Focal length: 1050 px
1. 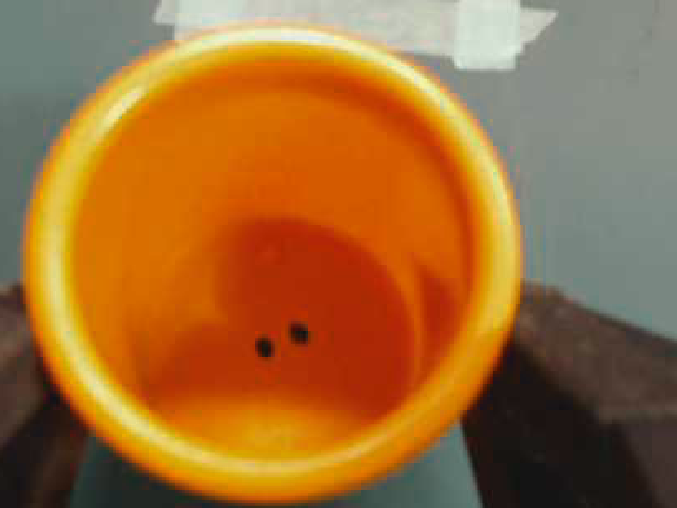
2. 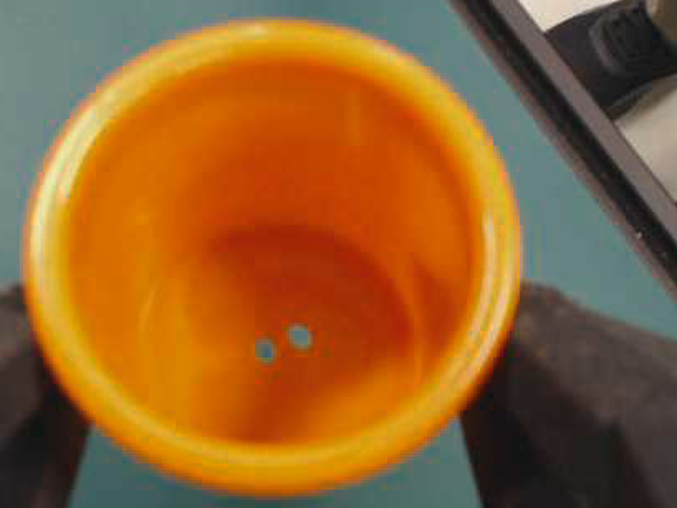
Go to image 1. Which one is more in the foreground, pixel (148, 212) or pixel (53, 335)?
Pixel (53, 335).
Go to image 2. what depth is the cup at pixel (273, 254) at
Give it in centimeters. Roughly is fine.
About 17 centimeters.
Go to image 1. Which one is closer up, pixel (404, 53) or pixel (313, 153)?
Pixel (313, 153).
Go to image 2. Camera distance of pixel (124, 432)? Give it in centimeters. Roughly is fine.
About 11 centimeters.
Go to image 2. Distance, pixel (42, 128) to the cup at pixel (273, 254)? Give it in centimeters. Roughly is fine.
About 7 centimeters.
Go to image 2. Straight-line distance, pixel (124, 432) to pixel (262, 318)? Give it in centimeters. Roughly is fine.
About 6 centimeters.
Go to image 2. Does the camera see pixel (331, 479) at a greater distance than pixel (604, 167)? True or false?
False.
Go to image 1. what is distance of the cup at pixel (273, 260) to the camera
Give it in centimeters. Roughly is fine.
About 17 centimeters.
